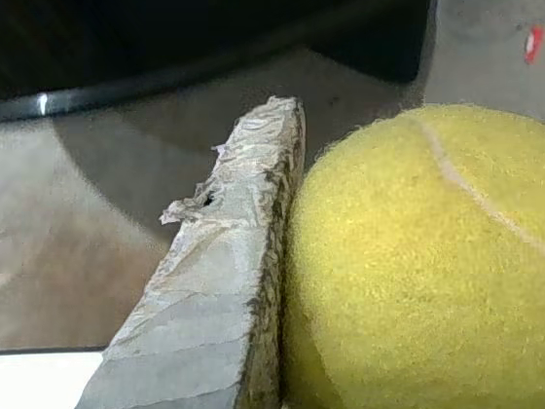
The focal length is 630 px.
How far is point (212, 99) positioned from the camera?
0.91 metres

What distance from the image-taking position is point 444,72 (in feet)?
2.74

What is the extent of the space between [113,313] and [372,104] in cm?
41.6

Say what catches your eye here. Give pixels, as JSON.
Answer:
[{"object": "fuzzy yellow-green tennis ball", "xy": [462, 284]}]

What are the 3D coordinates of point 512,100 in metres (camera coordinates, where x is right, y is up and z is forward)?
(0.319, 0.138, 0.790)

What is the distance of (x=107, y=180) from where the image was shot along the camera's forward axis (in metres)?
0.90

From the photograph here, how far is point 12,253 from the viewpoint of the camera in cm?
88.7

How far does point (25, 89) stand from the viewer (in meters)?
0.41

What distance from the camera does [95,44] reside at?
1.349 ft

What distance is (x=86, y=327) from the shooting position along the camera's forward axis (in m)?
0.81

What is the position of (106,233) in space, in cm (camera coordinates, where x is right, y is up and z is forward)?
(-20.6, -3.5, 86.3)

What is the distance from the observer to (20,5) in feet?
1.45

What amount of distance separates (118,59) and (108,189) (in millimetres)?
509

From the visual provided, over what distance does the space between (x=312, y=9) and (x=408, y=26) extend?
0.37 metres

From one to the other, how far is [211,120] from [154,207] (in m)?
0.14
